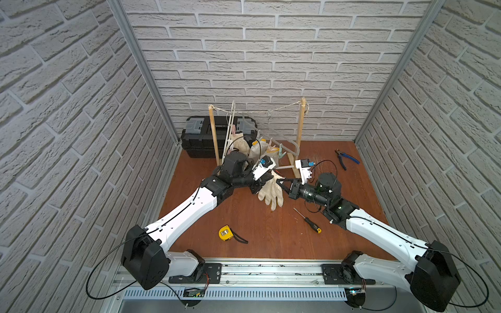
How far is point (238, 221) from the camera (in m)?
0.897
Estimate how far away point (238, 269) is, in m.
0.769
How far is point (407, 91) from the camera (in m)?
0.851
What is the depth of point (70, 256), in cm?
56.3
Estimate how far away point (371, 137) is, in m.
1.125
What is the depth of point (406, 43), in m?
0.821
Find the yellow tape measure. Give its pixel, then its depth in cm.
(225, 232), 83.2 cm
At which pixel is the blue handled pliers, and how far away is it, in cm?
(340, 155), 114.7 cm
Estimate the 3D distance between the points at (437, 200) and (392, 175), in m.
0.249
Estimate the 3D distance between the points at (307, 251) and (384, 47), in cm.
95.9
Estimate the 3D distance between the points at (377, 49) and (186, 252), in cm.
113.7
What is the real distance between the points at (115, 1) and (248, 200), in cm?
95.8
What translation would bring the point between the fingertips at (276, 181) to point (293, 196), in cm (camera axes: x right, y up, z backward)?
4.9, -4.3, 8.3
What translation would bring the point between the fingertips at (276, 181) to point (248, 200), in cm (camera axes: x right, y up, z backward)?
-12.2, -12.5, -22.3
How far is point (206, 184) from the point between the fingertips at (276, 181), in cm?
29.2
